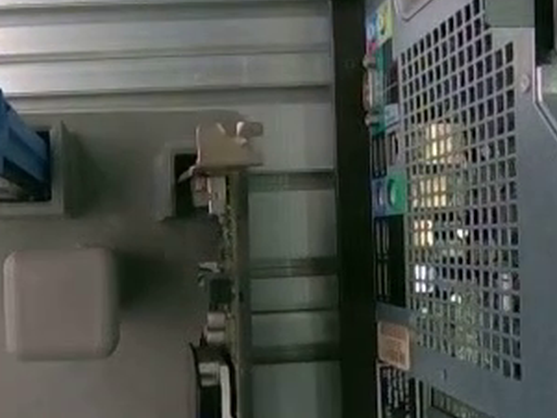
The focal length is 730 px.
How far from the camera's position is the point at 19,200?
276 millimetres

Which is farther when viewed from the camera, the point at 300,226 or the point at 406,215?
the point at 300,226

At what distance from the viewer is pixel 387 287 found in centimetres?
31.1

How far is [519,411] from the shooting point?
0.667 feet

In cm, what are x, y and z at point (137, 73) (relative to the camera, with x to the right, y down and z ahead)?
(-6.4, -6.2, 33.3)

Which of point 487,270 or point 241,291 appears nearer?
point 487,270

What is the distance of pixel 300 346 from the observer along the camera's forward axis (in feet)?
1.112

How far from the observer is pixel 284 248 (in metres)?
0.340

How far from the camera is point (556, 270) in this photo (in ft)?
0.611

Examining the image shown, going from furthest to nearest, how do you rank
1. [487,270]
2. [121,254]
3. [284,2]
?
[284,2]
[121,254]
[487,270]

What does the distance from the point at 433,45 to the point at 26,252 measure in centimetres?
15.5

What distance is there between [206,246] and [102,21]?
0.113 m

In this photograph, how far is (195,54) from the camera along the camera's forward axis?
33.8 cm

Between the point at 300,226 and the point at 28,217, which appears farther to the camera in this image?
the point at 300,226

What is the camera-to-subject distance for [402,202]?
0.294 m

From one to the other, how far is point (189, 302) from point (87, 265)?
147 mm

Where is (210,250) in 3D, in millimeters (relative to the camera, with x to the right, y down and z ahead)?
(-31, 19, 330)

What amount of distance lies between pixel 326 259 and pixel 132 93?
117 millimetres

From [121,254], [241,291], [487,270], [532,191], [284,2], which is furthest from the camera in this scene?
[284,2]

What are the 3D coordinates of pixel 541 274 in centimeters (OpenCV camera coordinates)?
(6.6, 1.7, 19.3)

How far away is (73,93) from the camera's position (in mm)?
328

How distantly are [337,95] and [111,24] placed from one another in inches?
4.20
